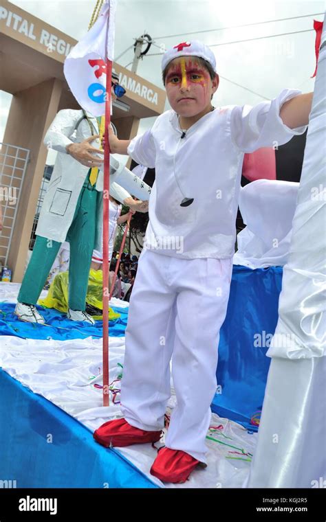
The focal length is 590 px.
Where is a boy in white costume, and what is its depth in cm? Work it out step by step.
Position in the image: (187, 253)
Edge pixels: (153, 473), (208, 47)
Span in the image = √((208 - 153)² + (473 - 47)²) = 430 px
Physical span ≈ 128.1 cm
Depth = focal length × physical span / span in the image = 590 × 128.1 / 430 = 175.8 cm
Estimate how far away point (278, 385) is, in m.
1.426
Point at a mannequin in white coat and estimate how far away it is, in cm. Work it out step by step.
Position in the image: (73, 210)
Edge pixels: (44, 321), (93, 119)
Span in the image = √((93 - 44)² + (321 - 119)²) = 208 px
Physical span ≈ 117.1 cm
Depth = focal length × physical span / span in the image = 590 × 117.1 / 208 = 332.2 cm
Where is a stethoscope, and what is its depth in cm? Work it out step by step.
Position in the image: (185, 199)
Edge pixels: (179, 116), (181, 206)
Span in the image = √((181 - 179)² + (206 - 116)²) = 90 px
Physical span ≈ 27.1 cm
Depth = focal length × physical span / span in the image = 590 × 27.1 / 90 = 177.7 cm
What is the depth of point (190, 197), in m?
1.768
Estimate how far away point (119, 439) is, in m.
1.713
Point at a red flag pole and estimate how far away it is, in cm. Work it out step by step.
Position in the image: (105, 235)
Edge pixels: (105, 403), (108, 60)
Span in the image = √((108 - 105)² + (403 - 60)²) = 343 px
Physical span ≈ 122.3 cm
Depth = focal length × physical span / span in the image = 590 × 122.3 / 343 = 210.4 cm
